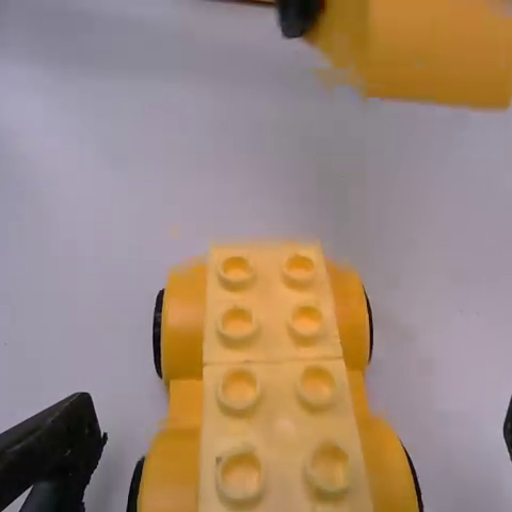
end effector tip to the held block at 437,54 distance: 3.1 inches
